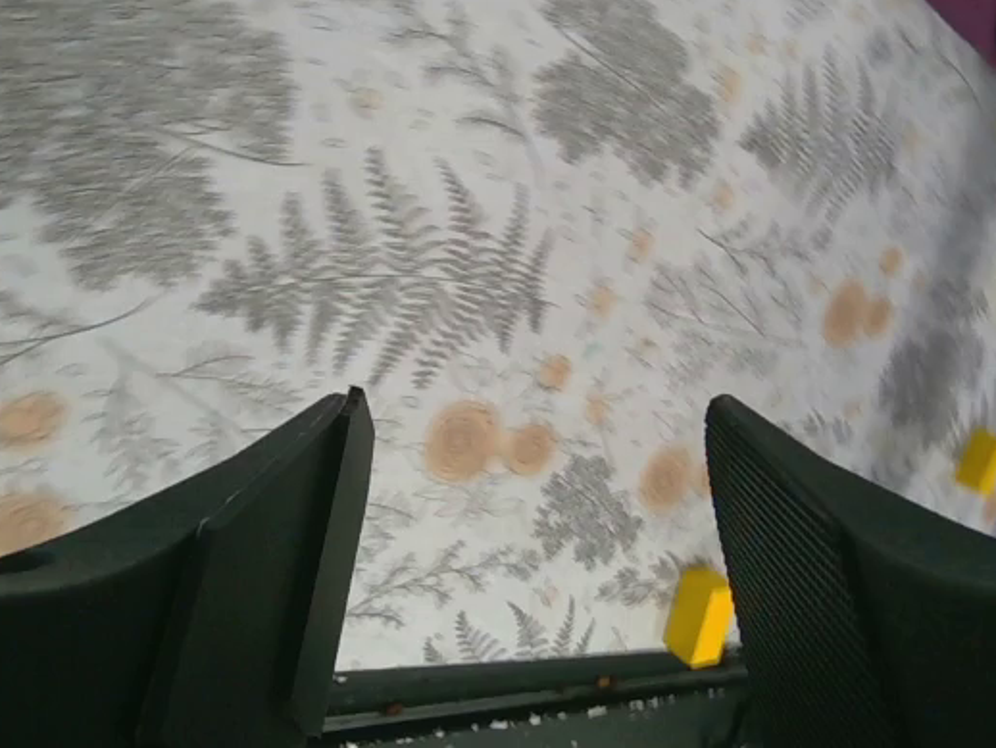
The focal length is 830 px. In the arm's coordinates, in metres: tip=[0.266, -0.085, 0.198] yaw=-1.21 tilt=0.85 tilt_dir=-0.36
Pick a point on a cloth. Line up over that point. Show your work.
Cloth: pixel (487, 122)
Going straight down, the gripper lands at: (221, 232)
Offset right in the picture ≈ 0.112 m
Offset up in the picture ≈ 0.035 m
Picture right, in the arm's axes = (cos(yaw), sin(yaw)) = (cos(-1.21), sin(-1.21)) = (0.353, -0.936)
Picture up, in the arm's axes = (-sin(yaw), cos(yaw)) = (0.936, 0.353)
Move = offset right · picture right + offset up · picture up = 0.112 · (0.353, -0.936) + 0.035 · (0.936, 0.353) = (0.072, -0.092) m
Target = tip + move = (0.266, -0.085) + (0.072, -0.092) = (0.338, -0.177) m
Length of the move = √(0.072² + (-0.092)²) = 0.117 m
Already lined up (within 0.02 m)? 0.117 ≥ 0.02, so no
